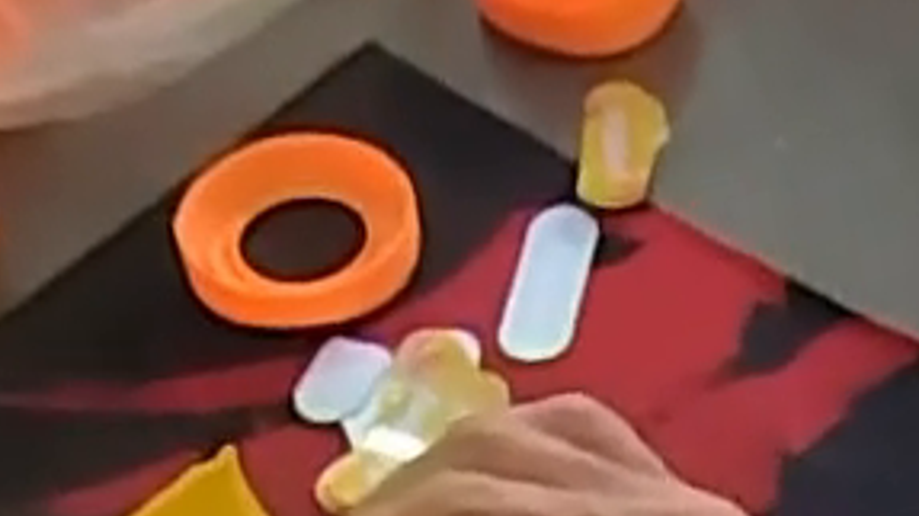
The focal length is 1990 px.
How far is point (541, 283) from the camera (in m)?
0.495
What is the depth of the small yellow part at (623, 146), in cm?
52.3
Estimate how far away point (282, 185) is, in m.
0.486
